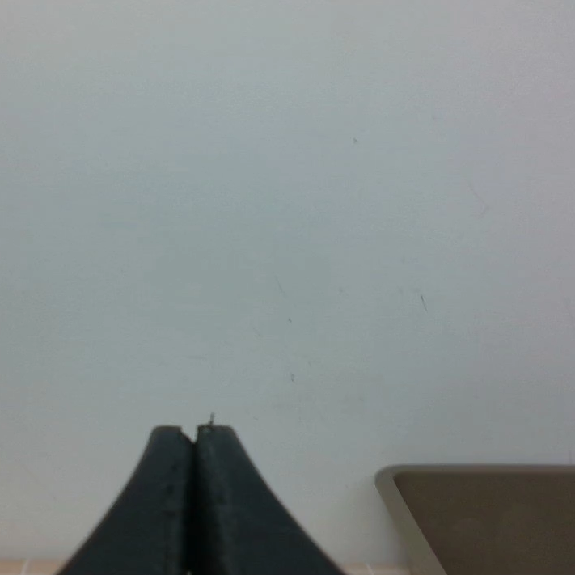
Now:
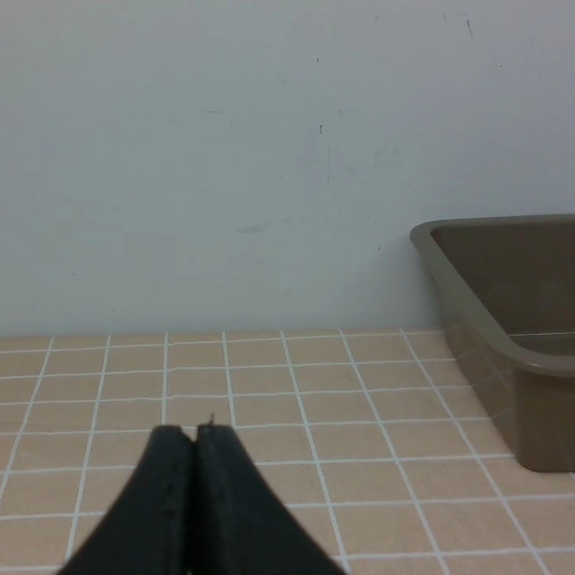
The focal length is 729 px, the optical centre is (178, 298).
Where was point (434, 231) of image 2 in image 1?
[397, 476]
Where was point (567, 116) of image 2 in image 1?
[512, 376]
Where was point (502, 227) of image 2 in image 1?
[460, 474]
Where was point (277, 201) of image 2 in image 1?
[251, 438]
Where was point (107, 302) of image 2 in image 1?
[83, 526]
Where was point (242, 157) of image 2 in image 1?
[219, 396]
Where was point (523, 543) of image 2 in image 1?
out of view
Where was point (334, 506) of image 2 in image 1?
out of view
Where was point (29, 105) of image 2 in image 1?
[27, 341]
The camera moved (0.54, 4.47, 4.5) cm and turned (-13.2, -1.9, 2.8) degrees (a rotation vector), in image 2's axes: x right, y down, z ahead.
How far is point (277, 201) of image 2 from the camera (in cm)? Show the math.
Match in image 1: (251, 438)
Lens distortion: small
Corrected for the turn = (251, 438) rotated by (13.2, 1.9, -2.8) degrees = (277, 264)
Shift in y = 264 - 201 = 63 px
Pixels from centre = 264 - 298 = -34 px
Depth = (focal length × move down - pixels from centre × move ahead) / shift = (729 × 4.47 - (-34) × 4.5) / 63 = (3258.63 - (-153)) / 63 = 3411.63 / 63 = 54.2 cm
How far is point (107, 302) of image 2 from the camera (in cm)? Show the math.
Match in image 1: (83, 526)
Lens distortion: small
Corrected for the turn = (83, 526) rotated by (13.2, 1.9, -2.8) degrees = (118, 354)
Shift in y = 354 - 302 = 52 px
Pixels from centre = 354 - 298 = 56 px
Depth = (focal length × move down - pixels from centre × move ahead) / shift = (729 × 4.47 - 56 × 4.5) / 52 = (3258.63 - 252) / 52 = 3006.63 / 52 = 57.8 cm
